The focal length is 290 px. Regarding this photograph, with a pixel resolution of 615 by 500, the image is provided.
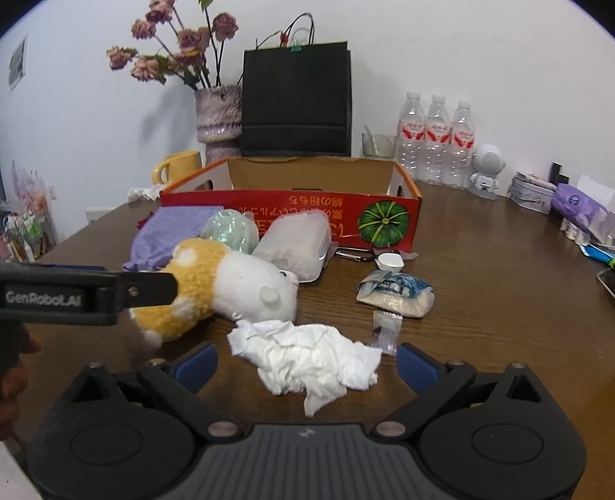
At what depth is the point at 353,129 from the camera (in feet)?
2.15

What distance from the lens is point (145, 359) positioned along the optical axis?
197 millimetres

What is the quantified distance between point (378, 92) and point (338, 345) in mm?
662

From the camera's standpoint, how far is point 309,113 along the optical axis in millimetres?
558

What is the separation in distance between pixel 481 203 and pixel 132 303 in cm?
64.3

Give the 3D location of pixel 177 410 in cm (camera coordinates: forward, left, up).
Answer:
(6.1, 3.3, -3.3)

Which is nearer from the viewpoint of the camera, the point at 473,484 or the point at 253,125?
the point at 473,484

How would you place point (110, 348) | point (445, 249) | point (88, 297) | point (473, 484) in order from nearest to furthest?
point (473, 484), point (88, 297), point (110, 348), point (445, 249)

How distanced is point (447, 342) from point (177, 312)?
8.42 inches

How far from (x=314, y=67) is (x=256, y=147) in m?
0.24

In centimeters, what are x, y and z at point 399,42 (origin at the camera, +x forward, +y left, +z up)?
(49.6, -22.1, 56.9)

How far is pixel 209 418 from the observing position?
0.06m

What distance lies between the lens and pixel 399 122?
583mm

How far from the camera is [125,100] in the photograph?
0.74 m

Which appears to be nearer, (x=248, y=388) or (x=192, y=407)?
(x=192, y=407)

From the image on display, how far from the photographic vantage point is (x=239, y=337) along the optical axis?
175 mm

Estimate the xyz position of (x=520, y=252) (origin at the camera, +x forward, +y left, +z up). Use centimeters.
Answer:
(34.6, -32.0, 3.6)

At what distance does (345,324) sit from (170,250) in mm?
187

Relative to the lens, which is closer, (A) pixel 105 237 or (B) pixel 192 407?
(B) pixel 192 407

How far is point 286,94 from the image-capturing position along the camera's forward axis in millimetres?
549

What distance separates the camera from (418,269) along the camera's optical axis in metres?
0.30

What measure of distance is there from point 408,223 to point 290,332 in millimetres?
202

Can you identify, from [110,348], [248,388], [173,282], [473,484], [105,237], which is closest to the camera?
[473,484]
